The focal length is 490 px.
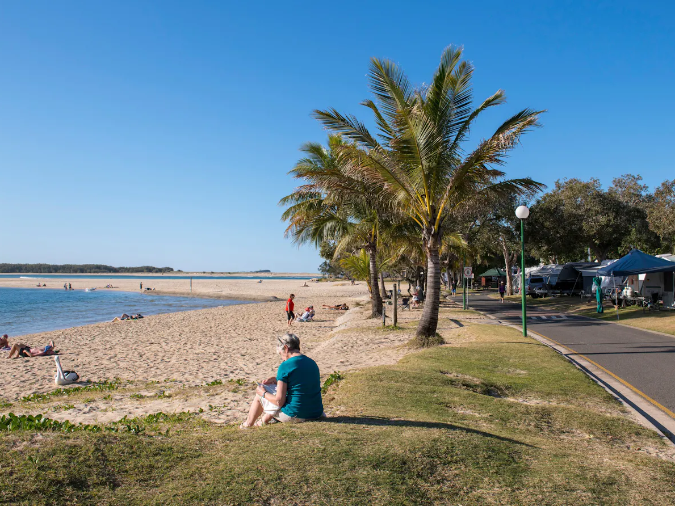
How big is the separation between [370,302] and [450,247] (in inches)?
384

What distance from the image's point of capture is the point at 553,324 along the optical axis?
19.7 m

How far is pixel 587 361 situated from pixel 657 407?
13.4 feet

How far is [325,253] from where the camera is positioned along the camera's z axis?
139 feet

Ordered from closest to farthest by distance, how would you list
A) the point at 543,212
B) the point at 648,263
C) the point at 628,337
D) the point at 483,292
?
the point at 628,337
the point at 648,263
the point at 543,212
the point at 483,292

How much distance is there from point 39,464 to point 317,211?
2013 centimetres

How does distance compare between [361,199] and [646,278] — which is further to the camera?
[646,278]

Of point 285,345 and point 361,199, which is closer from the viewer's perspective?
point 285,345

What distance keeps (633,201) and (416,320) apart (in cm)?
4466

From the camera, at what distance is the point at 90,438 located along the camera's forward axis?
4.08 meters

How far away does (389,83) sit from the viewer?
1199 cm

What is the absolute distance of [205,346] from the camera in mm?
17733

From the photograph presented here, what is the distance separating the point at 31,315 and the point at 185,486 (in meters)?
40.5

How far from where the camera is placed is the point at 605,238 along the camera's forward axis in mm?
37820

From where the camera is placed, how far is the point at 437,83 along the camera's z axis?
11.9 meters

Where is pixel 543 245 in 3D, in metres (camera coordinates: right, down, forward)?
(16.46, -0.62, 38.77)

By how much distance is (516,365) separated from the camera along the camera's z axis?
32.4 ft

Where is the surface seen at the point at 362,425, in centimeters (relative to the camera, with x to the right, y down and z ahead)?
(27, 182, 517)

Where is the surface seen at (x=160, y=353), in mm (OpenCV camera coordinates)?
(-5842, 3312, 16579)

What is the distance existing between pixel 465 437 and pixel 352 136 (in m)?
9.35

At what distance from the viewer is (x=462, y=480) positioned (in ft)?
12.6

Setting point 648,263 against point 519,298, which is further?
point 519,298

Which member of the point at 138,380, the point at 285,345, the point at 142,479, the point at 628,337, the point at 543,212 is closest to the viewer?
the point at 142,479
